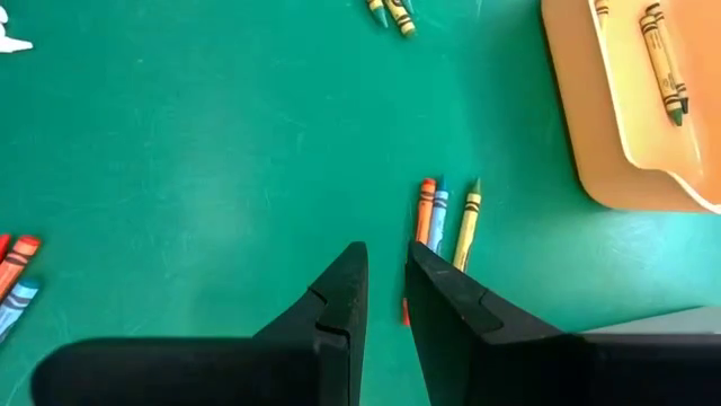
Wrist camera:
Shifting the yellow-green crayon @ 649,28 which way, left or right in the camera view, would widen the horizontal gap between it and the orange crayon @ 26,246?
right
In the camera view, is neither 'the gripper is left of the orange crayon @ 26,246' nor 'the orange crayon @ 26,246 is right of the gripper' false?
no
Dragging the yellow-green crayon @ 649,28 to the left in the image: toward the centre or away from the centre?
toward the centre
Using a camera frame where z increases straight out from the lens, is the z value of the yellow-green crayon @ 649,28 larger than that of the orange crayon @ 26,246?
yes
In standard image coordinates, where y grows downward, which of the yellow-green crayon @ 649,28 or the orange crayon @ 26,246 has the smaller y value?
the yellow-green crayon
